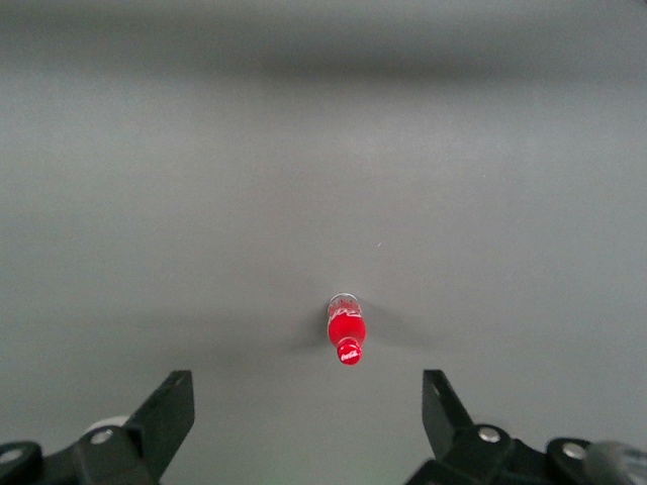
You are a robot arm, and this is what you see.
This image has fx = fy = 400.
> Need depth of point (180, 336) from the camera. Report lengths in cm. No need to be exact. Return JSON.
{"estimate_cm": 65}
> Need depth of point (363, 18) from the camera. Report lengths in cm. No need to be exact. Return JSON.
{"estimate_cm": 58}
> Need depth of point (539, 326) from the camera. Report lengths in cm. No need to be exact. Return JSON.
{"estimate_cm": 65}
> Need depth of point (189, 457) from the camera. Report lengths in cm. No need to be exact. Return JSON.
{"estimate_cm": 69}
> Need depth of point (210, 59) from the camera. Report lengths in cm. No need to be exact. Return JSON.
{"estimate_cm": 59}
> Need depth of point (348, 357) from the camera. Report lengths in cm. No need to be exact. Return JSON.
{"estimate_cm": 50}
